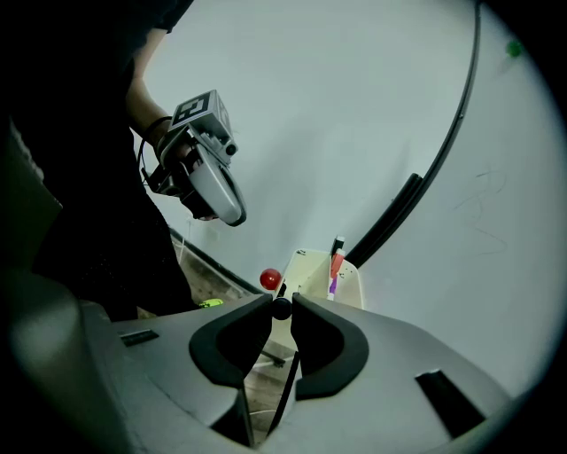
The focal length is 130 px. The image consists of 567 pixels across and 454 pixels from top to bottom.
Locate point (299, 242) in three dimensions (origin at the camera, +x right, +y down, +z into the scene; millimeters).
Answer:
(82, 98, 720)

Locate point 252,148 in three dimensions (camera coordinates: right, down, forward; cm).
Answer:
(-14.9, -36.7, 58.9)

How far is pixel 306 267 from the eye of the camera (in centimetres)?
21.8

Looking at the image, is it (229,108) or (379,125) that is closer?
(379,125)

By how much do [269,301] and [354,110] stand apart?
26.79 inches

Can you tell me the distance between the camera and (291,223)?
0.69 m

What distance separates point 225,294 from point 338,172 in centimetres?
104.0

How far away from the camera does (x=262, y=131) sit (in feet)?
1.79

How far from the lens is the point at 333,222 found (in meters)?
0.62

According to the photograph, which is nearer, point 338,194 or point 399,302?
point 399,302

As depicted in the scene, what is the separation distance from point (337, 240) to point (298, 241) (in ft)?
1.76

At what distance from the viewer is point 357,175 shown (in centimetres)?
51.1

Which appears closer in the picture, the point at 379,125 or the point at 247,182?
the point at 379,125

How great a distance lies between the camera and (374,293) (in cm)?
13.0

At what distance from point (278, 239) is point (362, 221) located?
0.45m

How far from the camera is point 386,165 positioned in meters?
0.46

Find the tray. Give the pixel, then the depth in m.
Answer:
(306, 270), 0.221 m

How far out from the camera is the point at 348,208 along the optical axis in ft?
1.89
